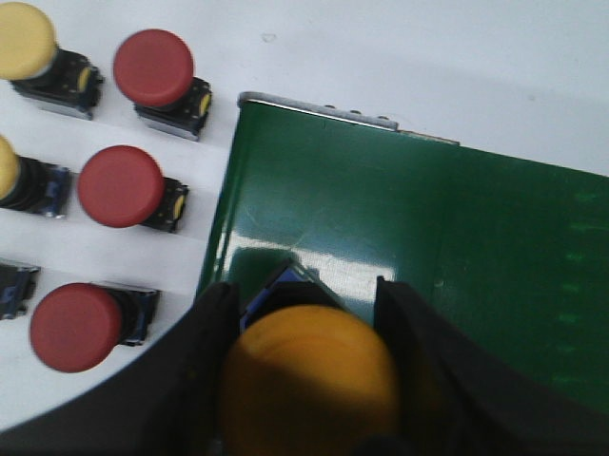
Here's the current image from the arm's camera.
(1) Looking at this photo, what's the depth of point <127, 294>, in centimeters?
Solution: 24.4 cm.
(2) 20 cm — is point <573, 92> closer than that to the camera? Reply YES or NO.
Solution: NO.
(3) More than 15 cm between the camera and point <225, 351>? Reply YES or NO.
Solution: NO.
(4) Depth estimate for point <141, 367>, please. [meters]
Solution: 0.079 m.
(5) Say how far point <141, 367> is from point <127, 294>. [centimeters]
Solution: 17.8 cm.
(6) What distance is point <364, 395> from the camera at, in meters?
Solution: 0.094 m.
